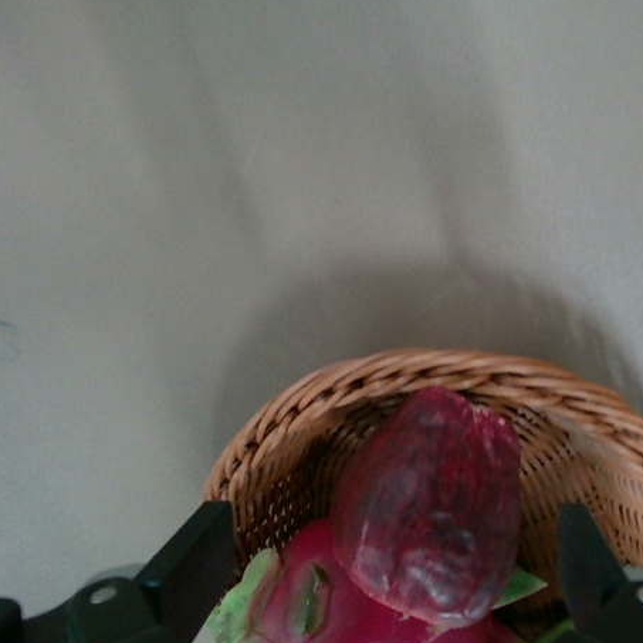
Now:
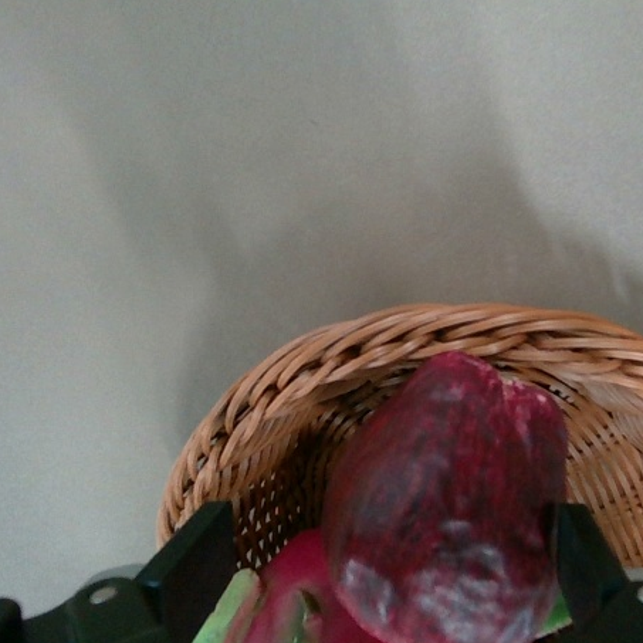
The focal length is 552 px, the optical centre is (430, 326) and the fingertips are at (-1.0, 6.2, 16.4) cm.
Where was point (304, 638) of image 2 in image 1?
[314, 601]
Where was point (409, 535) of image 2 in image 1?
[408, 523]
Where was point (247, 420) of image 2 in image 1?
[274, 434]
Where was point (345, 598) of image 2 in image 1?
[354, 571]
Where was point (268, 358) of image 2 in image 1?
[292, 387]
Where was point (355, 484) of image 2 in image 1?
[363, 488]
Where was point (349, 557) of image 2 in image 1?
[360, 541]
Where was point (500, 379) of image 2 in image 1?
[471, 408]
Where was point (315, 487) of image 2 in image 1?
[323, 487]
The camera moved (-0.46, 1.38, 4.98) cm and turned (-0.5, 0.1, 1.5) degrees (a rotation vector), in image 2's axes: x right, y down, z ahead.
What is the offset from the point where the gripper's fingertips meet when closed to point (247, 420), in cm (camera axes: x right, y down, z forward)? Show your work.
In image 1: (274, 434)
Lens distortion: small
Corrected for the turn = (274, 434) rotated by (0.5, -0.1, -1.5) degrees = (276, 433)
Shift in x = 276 - 247 = 29 px
Pixels from centre = 276 - 430 = -154 px
Depth = (focal length * move right - pixels from centre * move ahead) / shift = (552 * (-0.46) - (-154) * 4.98) / 29 = (-253.92 - (-766.92)) / 29 = 513 / 29 = 17.7 cm
Right of the camera = (x - centre x) * depth / focal length = (247 - 430) * 17.7 / 552 = -5.9 cm
Down from the camera = (y - centre y) * depth / focal length = (420 - 326) * 17.7 / 552 = 3.0 cm
Offset = (right, down, depth) - fingertips = (-5.9, 3.0, 17.7) - (-1.0, 6.2, 16.4) = (-4.9, -3.2, 1.3) cm
Between the fingers? no
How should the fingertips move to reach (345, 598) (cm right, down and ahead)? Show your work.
In image 1: (354, 571)
Lens distortion: small
Corrected for the turn = (354, 571) rotated by (0.5, -0.1, -1.5) degrees = (360, 567)
Shift in y = 567 - 598 = -31 px
Pixels from centre = 567 - 326 = 241 px
Depth = (focal length * move down - pixels from centre * move ahead) / shift = (552 * 1.38 - 241 * 4.98) / (-31) = (761.76 - 1200.18) / (-31) = -438.42 / (-31) = 14.1 cm
Right of the camera = (x - centre x) * depth / focal length = (345 - 430) * 14.1 / 552 = -2.2 cm
Down from the camera = (y - centre y) * depth / focal length = (598 - 326) * 14.1 / 552 = 6.9 cm
Offset = (right, down, depth) - fingertips = (-2.2, 6.9, 14.1) - (-1.0, 6.2, 16.4) = (-1.2, 0.7, -2.3) cm
Between the fingers? yes
